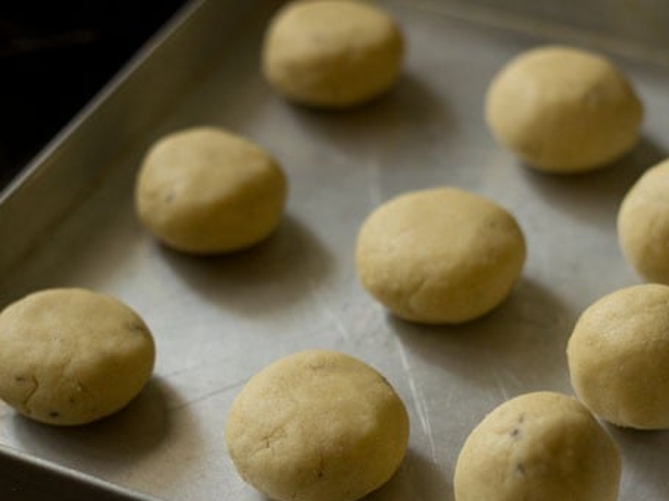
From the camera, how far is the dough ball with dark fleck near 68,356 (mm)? About 533 mm.
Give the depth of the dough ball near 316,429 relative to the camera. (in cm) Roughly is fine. About 51 cm.
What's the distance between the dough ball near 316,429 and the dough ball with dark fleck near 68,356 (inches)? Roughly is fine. About 3 in.
